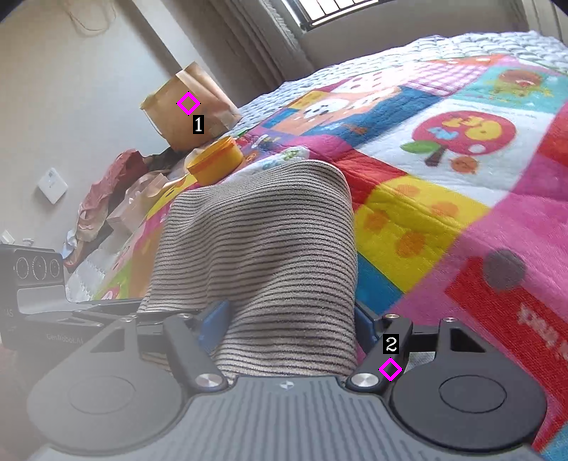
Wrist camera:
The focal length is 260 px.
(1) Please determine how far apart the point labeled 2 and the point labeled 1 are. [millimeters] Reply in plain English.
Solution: The vector from the point labeled 2 to the point labeled 1 has a length of 1094 mm.
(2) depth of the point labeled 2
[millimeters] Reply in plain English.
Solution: The camera's distance to the point labeled 2 comes out to 61 mm.
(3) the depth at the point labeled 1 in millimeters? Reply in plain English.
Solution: Relative to the camera, the point labeled 1 sits at a depth of 893 mm.
